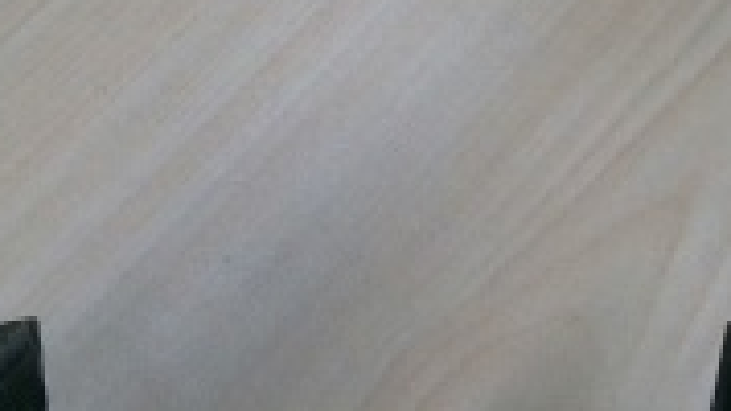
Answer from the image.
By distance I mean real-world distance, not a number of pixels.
Q1. dist the spot at pixel (145, 252) to the spot at pixel (318, 376)?
A1. 3.8 cm.

Q2. At what distance from the camera does the spot at pixel (490, 240) appear?
A2. 15.8 cm.

Q3. Quick one: depth of the spot at pixel (199, 388)?
A3. 14.6 cm.

Q4. From where this photo was taken, how far away is the spot at pixel (145, 252)?
A4. 15.7 cm.

Q5. the depth at the spot at pixel (642, 191)?
A5. 16.3 cm.

Q6. Which of these two is further from the camera: the spot at pixel (318, 376), the spot at pixel (71, 22)?
A6. The spot at pixel (71, 22).

Q7. Is the spot at pixel (34, 117) more distant from the camera than 31 cm? True or false?
A7. False.

Q8. I'm wondering how far the spot at pixel (71, 22) is from the spot at pixel (490, 240).
A8. 9.3 cm.

